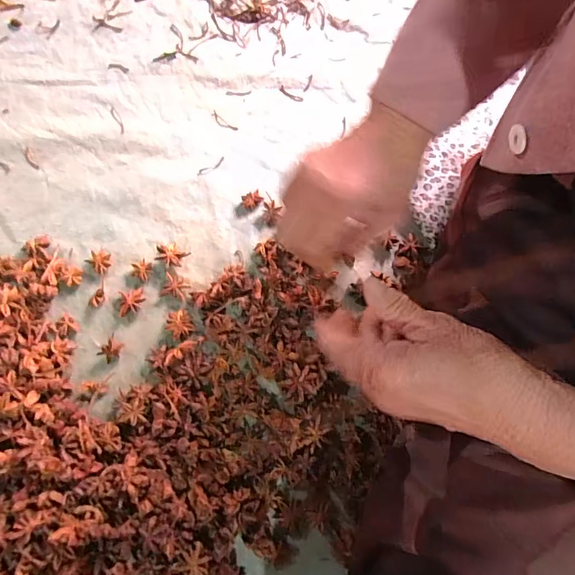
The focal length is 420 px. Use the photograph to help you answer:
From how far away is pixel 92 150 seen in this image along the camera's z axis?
0.448 meters

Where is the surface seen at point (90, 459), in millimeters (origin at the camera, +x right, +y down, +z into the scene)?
(-165, 144, 349)

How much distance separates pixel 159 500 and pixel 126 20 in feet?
1.699

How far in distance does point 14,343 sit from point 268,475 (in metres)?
0.262

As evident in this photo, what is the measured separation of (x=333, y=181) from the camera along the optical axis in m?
0.283

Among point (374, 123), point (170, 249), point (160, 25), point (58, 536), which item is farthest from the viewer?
point (160, 25)

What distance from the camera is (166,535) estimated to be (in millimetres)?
333

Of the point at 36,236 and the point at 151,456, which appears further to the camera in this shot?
the point at 36,236

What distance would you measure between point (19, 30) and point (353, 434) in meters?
0.577

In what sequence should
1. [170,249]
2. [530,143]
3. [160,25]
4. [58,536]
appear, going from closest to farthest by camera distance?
[530,143] < [58,536] < [170,249] < [160,25]

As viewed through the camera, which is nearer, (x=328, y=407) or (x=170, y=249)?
(x=328, y=407)

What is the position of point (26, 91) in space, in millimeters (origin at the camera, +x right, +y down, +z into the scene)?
(-290, -218, 463)

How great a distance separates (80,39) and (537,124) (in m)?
0.493

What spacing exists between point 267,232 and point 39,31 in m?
0.367

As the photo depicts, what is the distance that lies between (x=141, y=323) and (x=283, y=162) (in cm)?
22.5

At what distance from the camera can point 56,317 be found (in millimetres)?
401

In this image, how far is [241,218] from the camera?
434 millimetres

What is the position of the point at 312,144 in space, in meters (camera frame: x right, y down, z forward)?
(0.028, -0.157, 0.458)

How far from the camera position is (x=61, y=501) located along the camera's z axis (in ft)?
1.110

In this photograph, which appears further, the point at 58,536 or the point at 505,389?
the point at 58,536

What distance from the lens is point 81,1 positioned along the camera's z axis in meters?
0.493

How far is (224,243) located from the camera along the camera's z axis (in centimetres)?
42.8

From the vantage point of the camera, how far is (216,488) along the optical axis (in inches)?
14.01
